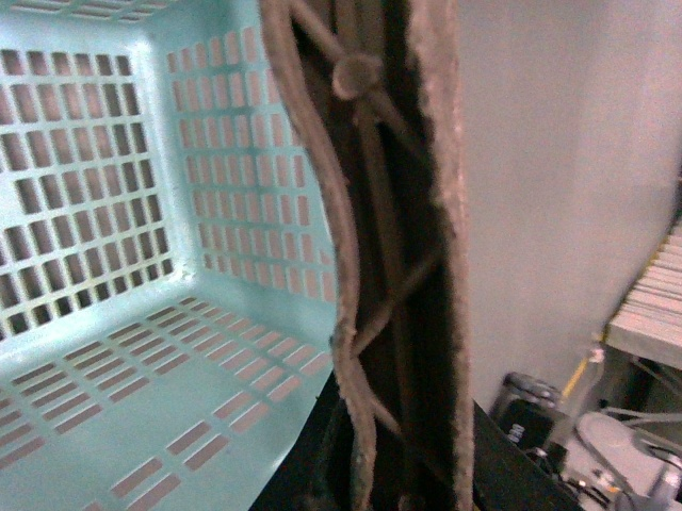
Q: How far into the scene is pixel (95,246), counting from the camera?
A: Approximately 30.8 cm.
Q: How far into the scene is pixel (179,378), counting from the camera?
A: Approximately 28.1 cm.
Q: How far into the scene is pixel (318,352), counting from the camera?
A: Approximately 30.6 cm.
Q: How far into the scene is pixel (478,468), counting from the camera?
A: Approximately 6.8 cm.
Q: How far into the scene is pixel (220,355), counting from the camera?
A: Approximately 30.2 cm.
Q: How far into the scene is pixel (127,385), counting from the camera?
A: Approximately 27.4 cm.
